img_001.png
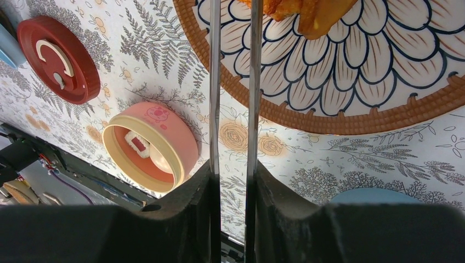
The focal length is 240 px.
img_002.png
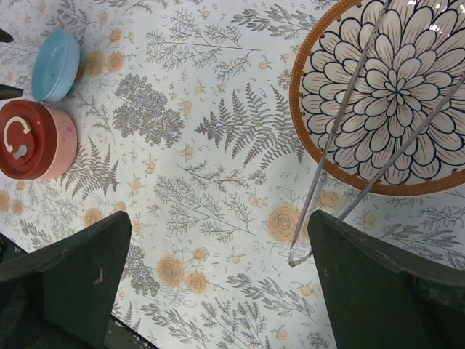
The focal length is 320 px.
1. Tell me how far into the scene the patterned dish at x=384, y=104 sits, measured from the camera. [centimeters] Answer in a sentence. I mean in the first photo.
Measured from the camera, the patterned dish at x=384, y=104 is 15.5 cm away.
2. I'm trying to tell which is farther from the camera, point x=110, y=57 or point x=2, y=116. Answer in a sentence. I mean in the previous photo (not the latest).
As for point x=110, y=57 and point x=2, y=116, the farther away is point x=2, y=116.
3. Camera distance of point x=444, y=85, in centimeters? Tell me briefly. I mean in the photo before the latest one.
The distance from the camera to point x=444, y=85 is 13.3 cm.
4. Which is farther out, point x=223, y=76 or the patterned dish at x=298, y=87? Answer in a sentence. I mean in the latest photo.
Measured from the camera, the farther of point x=223, y=76 and the patterned dish at x=298, y=87 is point x=223, y=76.
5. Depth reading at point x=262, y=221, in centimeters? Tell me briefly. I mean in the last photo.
Point x=262, y=221 is at a depth of 37.5 cm.
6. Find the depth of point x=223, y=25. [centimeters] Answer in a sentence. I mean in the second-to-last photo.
Seen from the camera, point x=223, y=25 lies at a depth of 17.9 cm.
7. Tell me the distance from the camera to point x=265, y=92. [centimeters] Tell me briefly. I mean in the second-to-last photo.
Point x=265, y=92 has a depth from the camera of 18.8 cm.
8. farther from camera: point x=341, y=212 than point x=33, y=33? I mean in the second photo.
no
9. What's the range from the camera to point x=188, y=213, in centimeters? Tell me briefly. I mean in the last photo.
Point x=188, y=213 lies at roughly 41.0 cm from the camera.
